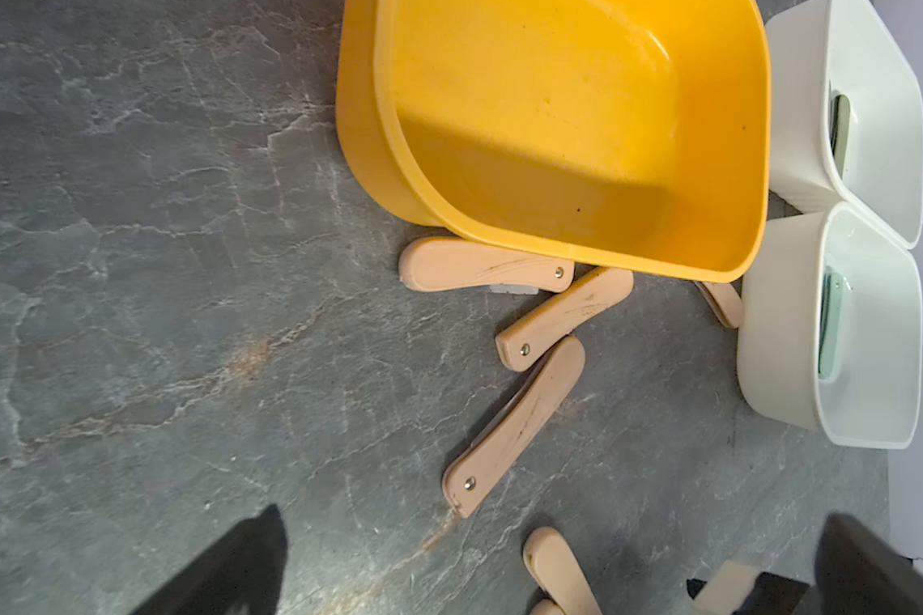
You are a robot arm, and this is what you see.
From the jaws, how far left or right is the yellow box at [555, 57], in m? 0.013 m right
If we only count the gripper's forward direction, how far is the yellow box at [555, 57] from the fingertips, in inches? 9.8 in
